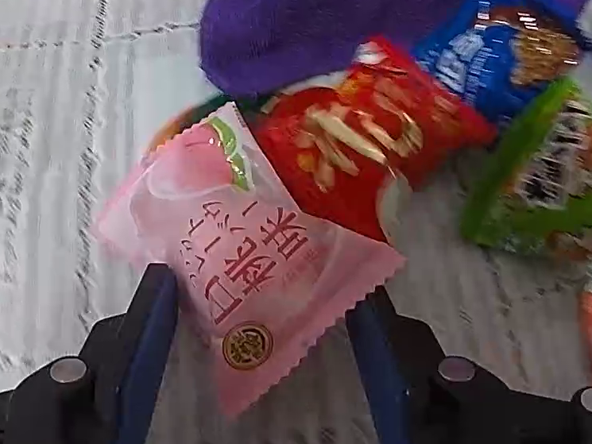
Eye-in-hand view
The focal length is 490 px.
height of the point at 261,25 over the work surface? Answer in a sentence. Measured up from the work surface, the point at 261,25 is at 2.2 cm.
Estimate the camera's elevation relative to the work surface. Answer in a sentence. The camera is 13.1 cm above the work surface.
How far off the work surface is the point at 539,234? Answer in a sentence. Relative to the work surface, the height of the point at 539,234 is 1.5 cm.
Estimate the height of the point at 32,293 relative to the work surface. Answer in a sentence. Relative to the work surface, the height of the point at 32,293 is 0.0 cm.
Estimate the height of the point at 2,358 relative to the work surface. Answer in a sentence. Measured up from the work surface, the point at 2,358 is at 0.0 cm.
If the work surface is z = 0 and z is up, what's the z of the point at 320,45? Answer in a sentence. Relative to the work surface, the height of the point at 320,45 is 1.5 cm.
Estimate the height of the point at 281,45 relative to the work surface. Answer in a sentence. Measured up from the work surface, the point at 281,45 is at 1.6 cm.
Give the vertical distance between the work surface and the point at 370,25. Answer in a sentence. Relative to the work surface, the height of the point at 370,25 is 2.1 cm.
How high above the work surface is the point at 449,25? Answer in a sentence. Measured up from the work surface, the point at 449,25 is at 2.5 cm.
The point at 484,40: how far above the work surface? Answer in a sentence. Relative to the work surface, the height of the point at 484,40 is 3.1 cm.
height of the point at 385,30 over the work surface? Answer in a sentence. Measured up from the work surface, the point at 385,30 is at 1.9 cm.
